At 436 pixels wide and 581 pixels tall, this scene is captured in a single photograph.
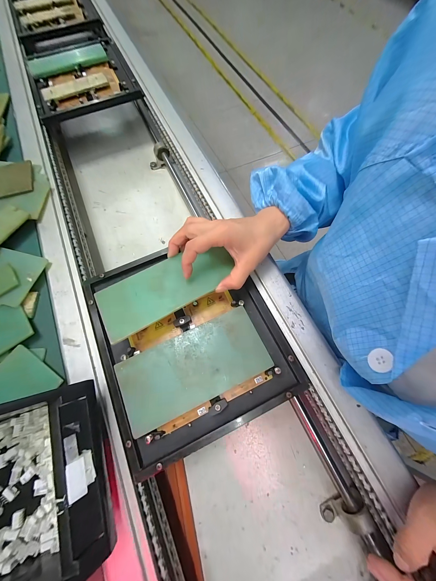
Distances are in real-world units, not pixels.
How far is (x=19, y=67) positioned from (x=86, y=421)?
776mm

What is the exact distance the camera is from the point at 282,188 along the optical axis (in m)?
0.26

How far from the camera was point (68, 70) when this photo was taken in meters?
0.49

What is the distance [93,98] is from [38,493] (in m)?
0.70

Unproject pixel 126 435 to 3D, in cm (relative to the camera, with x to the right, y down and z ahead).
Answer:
(-10.8, 17.2, 24.1)

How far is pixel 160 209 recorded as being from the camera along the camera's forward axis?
1.616ft

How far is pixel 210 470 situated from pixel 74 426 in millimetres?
230

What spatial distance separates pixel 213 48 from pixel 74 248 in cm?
242.3

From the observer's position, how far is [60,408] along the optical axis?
0.670 ft

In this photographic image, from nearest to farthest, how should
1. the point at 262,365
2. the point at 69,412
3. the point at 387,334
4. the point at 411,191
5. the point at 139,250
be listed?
1. the point at 411,191
2. the point at 387,334
3. the point at 69,412
4. the point at 262,365
5. the point at 139,250

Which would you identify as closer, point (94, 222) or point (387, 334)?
point (387, 334)

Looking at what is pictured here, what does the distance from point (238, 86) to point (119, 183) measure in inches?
66.39

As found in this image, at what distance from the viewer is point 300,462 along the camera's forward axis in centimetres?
32.4

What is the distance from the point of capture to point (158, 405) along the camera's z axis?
24.6 cm

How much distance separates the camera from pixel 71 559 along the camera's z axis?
166 mm

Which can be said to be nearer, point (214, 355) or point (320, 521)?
point (214, 355)

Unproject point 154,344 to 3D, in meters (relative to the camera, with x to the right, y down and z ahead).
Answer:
(-0.088, 0.075, 0.283)

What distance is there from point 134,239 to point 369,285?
45.1cm

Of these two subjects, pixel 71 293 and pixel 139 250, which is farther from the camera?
pixel 139 250

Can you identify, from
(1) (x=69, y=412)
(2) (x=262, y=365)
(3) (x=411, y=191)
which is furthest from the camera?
(2) (x=262, y=365)

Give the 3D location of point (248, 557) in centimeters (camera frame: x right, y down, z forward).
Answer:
(4.2, 37.7, 28.7)

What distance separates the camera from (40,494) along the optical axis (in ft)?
0.69

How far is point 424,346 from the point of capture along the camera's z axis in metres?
0.14
